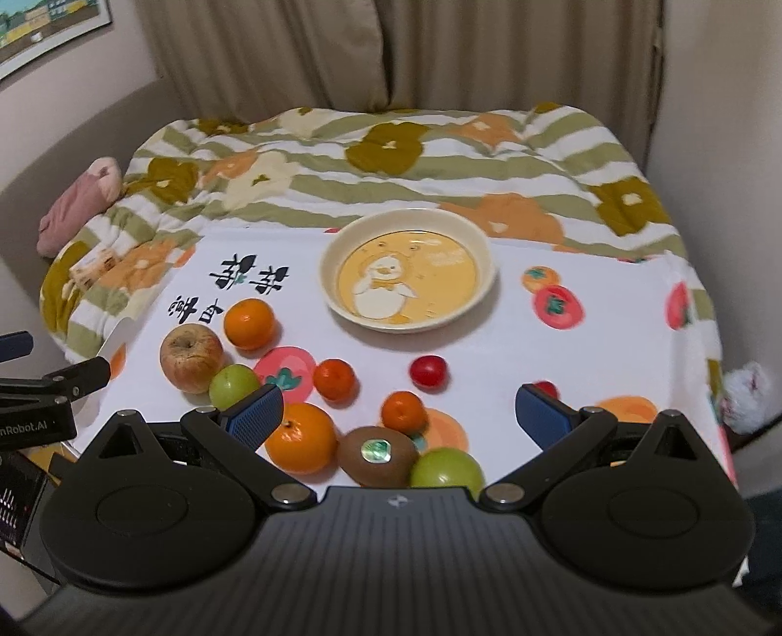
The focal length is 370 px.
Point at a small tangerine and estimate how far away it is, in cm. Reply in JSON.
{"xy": [403, 411], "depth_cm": 28.4}
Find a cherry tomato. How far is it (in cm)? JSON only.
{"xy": [427, 371], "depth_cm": 31.5}
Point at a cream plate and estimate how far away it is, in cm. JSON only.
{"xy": [481, 244], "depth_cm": 41.0}
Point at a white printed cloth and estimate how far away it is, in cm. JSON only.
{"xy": [488, 352], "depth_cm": 34.5}
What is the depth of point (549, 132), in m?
0.974
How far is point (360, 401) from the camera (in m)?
0.326
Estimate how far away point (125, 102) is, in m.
1.041
